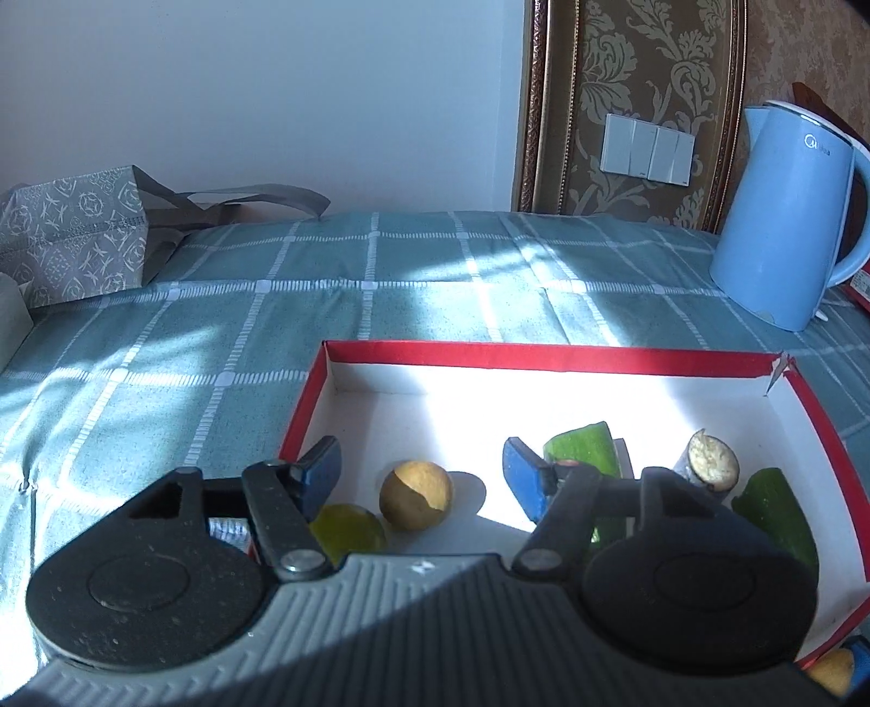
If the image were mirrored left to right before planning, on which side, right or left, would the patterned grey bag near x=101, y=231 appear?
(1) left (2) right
2
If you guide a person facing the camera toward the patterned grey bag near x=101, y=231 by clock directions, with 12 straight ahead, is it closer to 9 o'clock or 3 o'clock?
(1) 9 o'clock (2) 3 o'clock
2
